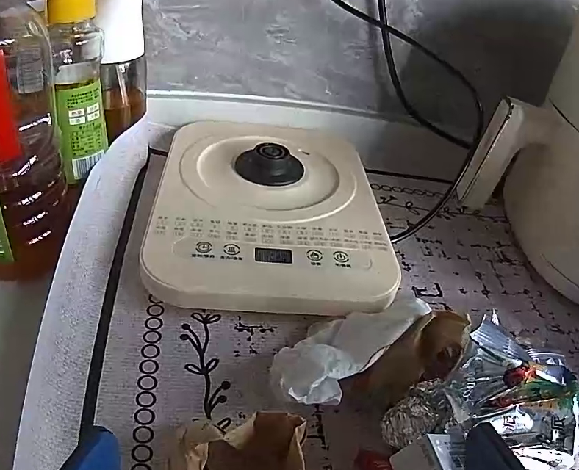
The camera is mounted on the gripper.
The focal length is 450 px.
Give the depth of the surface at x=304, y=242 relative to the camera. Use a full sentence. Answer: The surface at x=304, y=242 sits 30.5 cm from the camera.
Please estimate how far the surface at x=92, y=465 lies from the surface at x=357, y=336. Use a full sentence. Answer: The 3D distance between the surface at x=92, y=465 and the surface at x=357, y=336 comes to 17.3 cm.
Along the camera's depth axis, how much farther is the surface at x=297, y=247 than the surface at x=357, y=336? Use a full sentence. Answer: The additional distance from the camera to the surface at x=297, y=247, beyond the surface at x=357, y=336, is 6.1 cm.
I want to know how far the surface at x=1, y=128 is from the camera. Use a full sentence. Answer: From where the picture was taken, the surface at x=1, y=128 is about 21.4 cm away.
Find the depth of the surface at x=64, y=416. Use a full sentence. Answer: In this image, the depth of the surface at x=64, y=416 is roughly 20.3 cm.
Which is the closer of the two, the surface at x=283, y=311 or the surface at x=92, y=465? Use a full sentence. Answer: The nearer to the camera, of the surface at x=283, y=311 and the surface at x=92, y=465, is the surface at x=92, y=465.
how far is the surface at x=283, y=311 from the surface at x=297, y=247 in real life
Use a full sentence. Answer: The surface at x=297, y=247 and the surface at x=283, y=311 are 4.8 cm apart.
